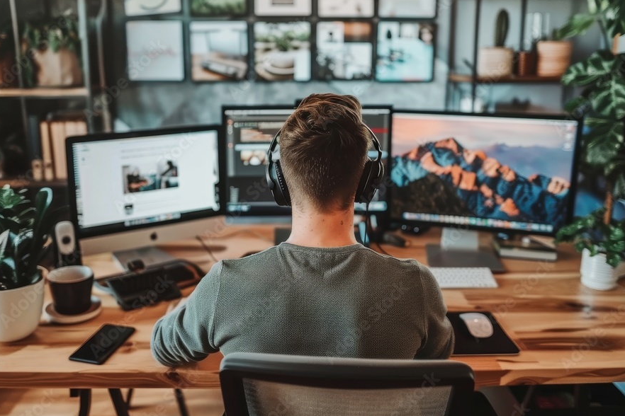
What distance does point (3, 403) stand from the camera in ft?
7.55

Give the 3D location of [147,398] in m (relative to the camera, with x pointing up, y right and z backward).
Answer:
(-0.77, -0.66, -2.40)

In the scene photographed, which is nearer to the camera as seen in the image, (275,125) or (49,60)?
(275,125)

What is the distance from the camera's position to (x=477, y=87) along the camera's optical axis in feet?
9.27

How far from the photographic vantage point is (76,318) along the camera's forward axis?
1569 millimetres

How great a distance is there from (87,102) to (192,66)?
1.69ft

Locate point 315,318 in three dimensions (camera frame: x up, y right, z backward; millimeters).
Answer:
(-195, 6, -1051)

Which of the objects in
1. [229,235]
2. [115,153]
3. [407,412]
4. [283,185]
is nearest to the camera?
[407,412]

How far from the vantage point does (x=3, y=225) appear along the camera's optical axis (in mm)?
1460

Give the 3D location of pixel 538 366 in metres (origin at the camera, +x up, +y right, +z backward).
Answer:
(-0.36, 0.51, -1.36)

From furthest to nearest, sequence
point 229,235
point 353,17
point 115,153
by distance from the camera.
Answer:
1. point 353,17
2. point 229,235
3. point 115,153

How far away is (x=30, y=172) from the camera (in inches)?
108

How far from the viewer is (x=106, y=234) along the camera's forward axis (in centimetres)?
187

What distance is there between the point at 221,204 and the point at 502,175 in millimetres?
947

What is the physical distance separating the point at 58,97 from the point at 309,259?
2276 mm

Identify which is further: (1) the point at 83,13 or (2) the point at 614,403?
(1) the point at 83,13

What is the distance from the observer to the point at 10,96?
265 cm

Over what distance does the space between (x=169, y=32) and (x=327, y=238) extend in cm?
202

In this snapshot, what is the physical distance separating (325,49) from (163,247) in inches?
49.9

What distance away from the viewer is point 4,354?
141 centimetres

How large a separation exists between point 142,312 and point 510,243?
126cm

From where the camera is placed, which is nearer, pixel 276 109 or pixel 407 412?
pixel 407 412

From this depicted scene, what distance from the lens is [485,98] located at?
9.50 feet
